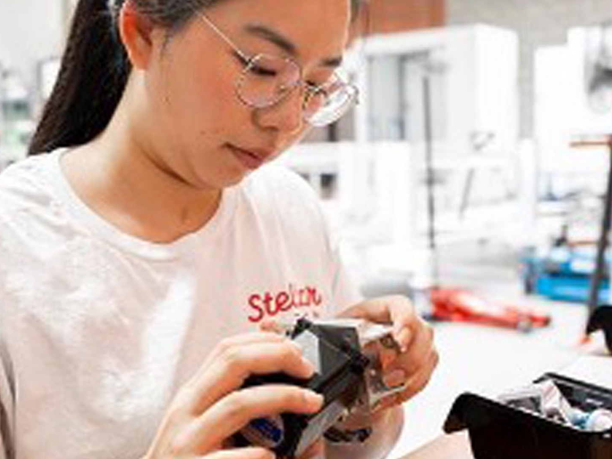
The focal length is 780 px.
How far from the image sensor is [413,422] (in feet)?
8.77

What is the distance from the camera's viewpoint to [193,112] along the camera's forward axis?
825 mm

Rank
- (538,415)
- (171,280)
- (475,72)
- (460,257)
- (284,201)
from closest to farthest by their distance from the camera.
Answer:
(538,415) < (171,280) < (284,201) < (475,72) < (460,257)

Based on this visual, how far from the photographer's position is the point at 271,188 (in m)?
1.13

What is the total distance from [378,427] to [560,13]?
25.3 ft

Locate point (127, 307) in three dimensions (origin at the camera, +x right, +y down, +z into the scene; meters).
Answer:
(-0.20, 0.09, 0.87)

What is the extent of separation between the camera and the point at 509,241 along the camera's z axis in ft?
16.9

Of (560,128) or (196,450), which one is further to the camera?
(560,128)

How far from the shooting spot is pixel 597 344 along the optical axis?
1.33m

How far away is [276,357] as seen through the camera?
64 cm

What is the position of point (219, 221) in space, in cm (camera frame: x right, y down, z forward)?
(-11, -1, 101)

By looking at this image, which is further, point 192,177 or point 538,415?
point 192,177

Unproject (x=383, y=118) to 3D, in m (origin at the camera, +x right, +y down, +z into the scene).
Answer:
(0.63, -0.89, 6.32)

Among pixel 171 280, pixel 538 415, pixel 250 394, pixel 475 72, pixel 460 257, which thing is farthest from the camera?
pixel 460 257

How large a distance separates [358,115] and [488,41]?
96 cm

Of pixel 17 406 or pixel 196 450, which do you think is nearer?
pixel 196 450

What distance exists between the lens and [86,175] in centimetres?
93

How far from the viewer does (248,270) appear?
3.32 feet

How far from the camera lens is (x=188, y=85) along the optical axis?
0.82 m

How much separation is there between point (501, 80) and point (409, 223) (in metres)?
1.41

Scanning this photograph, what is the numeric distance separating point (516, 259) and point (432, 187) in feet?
5.43

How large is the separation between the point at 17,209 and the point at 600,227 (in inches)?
147

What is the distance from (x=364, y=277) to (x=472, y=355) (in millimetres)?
1267
